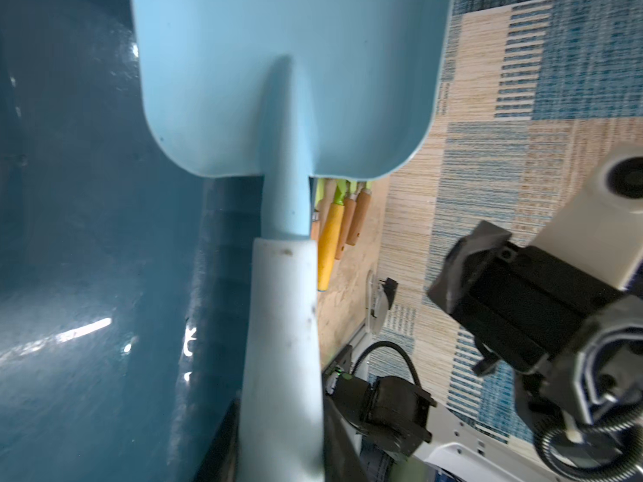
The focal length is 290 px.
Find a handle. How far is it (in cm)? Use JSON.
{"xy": [281, 395], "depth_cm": 6.7}
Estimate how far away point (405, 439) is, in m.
0.370
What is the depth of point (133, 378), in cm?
16.8
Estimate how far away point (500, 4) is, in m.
0.570
